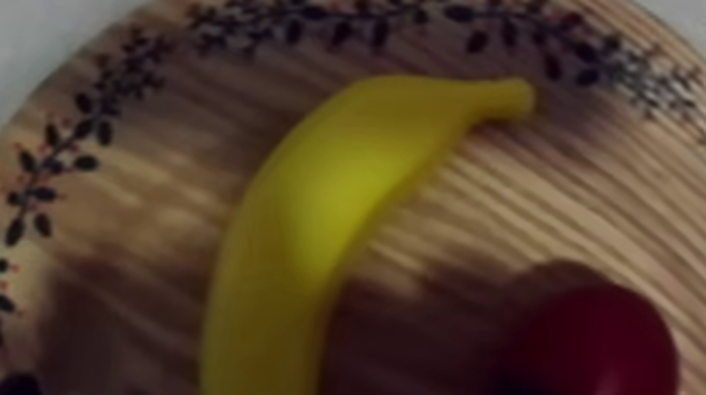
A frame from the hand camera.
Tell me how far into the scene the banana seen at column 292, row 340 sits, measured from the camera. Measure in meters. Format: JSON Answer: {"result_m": 0.178}
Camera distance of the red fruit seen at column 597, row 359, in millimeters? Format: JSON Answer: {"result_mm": 167}
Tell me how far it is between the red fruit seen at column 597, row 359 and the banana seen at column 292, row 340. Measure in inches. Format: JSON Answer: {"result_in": 2.9}
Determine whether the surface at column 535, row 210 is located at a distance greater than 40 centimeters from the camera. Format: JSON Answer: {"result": false}
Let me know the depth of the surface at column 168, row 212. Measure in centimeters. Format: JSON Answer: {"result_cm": 21.2}
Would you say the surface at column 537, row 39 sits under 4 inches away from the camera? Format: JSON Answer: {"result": false}
